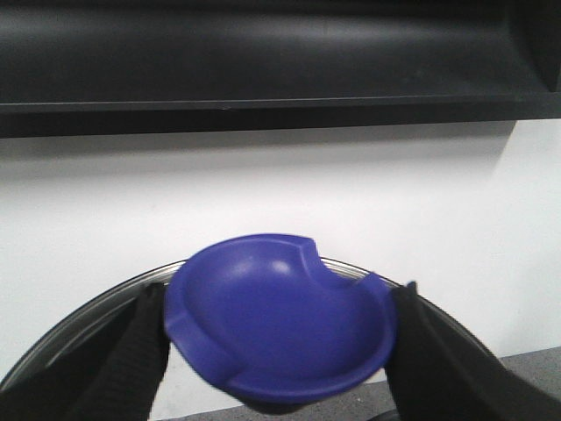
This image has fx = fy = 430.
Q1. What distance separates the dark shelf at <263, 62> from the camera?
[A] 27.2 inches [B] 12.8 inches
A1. [B]

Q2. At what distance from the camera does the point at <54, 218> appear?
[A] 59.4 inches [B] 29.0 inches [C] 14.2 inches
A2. [C]

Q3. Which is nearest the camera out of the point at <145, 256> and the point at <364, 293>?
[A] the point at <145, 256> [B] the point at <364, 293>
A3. [B]

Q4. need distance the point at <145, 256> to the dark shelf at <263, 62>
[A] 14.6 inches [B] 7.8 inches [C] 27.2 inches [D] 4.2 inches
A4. [B]

